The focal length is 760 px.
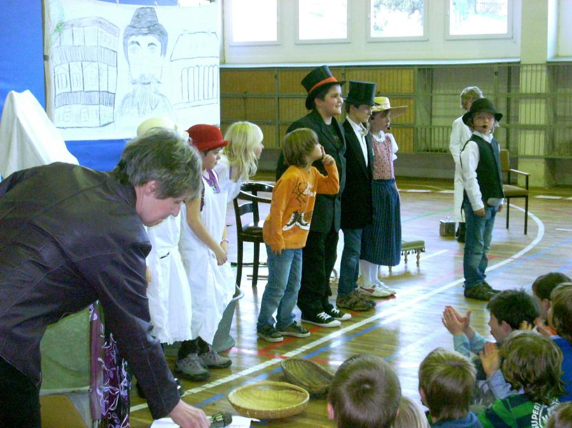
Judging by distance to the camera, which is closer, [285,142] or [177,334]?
[177,334]

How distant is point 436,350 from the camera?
2691mm

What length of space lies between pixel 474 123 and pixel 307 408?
287 cm

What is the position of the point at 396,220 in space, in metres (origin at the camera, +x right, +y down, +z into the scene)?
(0.84, 0.05, 5.76)

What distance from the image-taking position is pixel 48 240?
2.03 metres

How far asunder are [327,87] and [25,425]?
3516 mm

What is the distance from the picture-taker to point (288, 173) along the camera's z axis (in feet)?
15.6

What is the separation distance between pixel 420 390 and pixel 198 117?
4.56 m

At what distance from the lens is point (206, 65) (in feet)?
22.1

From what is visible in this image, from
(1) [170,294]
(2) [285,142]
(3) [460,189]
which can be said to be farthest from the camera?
(3) [460,189]

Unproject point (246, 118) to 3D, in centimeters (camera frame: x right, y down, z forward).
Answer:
(-74, -179, 1421)

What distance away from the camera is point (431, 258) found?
7.26 m

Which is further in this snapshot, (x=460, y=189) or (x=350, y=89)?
(x=460, y=189)

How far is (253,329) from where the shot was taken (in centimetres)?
512

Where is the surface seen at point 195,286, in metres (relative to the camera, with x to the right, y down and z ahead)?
(-0.50, 0.40, 4.15)

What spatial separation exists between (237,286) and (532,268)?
3.10 metres

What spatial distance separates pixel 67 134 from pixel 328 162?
6.37 feet

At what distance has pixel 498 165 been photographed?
5809mm

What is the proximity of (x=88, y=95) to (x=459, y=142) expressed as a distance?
4117mm

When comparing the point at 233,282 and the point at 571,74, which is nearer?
the point at 233,282

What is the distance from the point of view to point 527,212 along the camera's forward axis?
8.17 meters

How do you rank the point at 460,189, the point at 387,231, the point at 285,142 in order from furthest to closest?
1. the point at 460,189
2. the point at 387,231
3. the point at 285,142

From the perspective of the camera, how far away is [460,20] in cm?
1280
